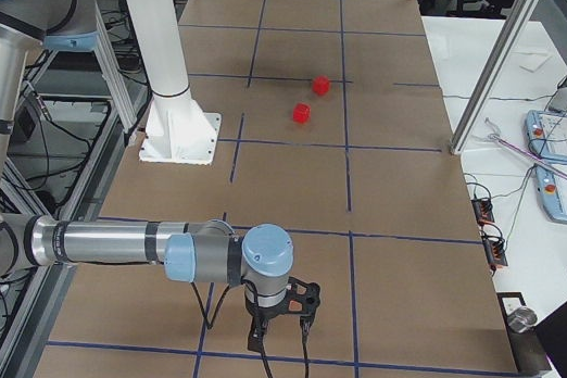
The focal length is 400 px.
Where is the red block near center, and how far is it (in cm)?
(301, 112), 151.8 cm
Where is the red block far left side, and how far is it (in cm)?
(320, 84), 162.0 cm
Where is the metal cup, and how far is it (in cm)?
(520, 319), 108.6 cm
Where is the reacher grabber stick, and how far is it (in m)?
(495, 136), 1.645 m
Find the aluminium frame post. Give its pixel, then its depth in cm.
(526, 5), 101.8 cm
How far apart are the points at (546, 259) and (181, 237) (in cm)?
124.5
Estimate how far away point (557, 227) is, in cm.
138.5
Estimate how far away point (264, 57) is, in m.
1.801
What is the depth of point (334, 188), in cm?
134.9
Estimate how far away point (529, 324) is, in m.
1.085
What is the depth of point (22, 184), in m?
1.800
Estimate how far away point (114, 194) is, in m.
1.327
